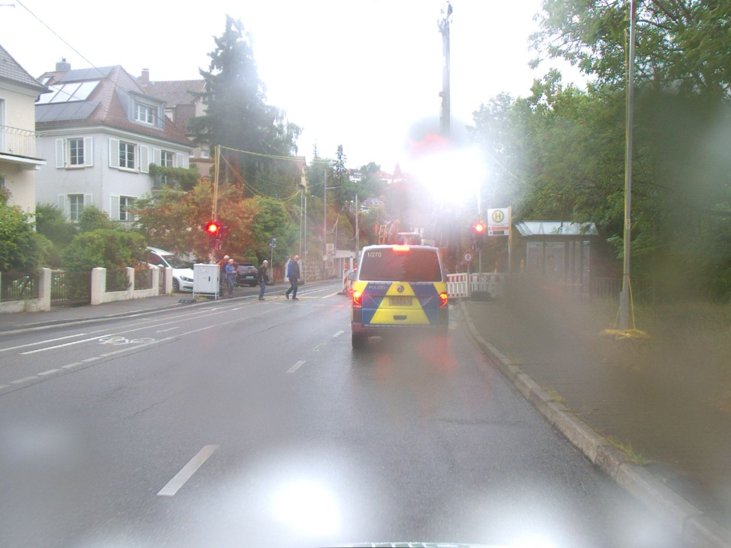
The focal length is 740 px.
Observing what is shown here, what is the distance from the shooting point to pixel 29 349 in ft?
39.6

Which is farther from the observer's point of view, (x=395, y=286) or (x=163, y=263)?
(x=163, y=263)

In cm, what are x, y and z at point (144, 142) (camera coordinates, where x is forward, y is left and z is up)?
(4458, 1334, 755)

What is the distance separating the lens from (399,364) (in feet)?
38.1

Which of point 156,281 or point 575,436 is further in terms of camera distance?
point 156,281

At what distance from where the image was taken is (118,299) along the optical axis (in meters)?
25.8

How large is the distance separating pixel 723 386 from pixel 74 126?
40.2m

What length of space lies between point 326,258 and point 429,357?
57.7 m

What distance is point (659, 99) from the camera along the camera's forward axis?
18762mm

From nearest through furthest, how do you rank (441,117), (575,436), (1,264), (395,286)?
(575,436) → (395,286) → (1,264) → (441,117)

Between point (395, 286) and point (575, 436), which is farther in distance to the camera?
point (395, 286)

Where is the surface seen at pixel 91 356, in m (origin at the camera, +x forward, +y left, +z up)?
(11.32, 4.18, -1.21)

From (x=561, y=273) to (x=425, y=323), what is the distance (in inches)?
528

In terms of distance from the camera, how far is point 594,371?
9.64 m

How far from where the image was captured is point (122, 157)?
150ft

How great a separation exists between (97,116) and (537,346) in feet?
115

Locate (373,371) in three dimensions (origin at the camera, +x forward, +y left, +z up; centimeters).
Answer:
(1094, -11, -137)

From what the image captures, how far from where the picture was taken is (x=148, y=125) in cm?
4509

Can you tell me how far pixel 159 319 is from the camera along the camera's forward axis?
1876cm

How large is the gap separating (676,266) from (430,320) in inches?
542

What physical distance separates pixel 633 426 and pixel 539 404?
6.07 ft

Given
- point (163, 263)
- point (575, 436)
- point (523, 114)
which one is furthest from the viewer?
point (523, 114)

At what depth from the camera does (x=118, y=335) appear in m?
14.6
